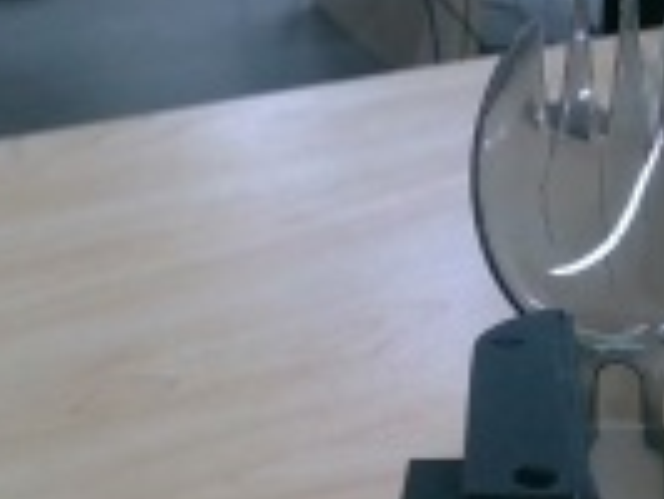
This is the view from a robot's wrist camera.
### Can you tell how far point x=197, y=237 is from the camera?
Close to 43.0 cm.

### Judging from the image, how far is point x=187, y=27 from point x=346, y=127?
That's roughly 162.3 cm.

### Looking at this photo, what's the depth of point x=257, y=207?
That's 45.0 cm.

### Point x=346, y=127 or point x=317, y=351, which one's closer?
Point x=317, y=351, I think.

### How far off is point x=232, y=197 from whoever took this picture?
About 45.7 cm from the camera.

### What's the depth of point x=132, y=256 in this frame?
Looks like 41.9 cm.

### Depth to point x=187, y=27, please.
Estimated at 207.6 cm.

